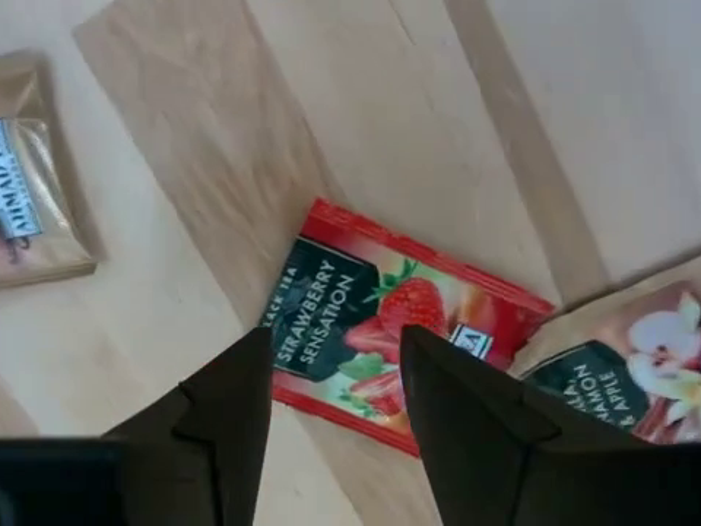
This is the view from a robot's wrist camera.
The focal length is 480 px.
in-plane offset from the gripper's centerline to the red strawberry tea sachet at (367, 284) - 1 centimeter right; 0 centimeters up
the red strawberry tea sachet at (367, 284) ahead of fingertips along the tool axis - 4 centimeters
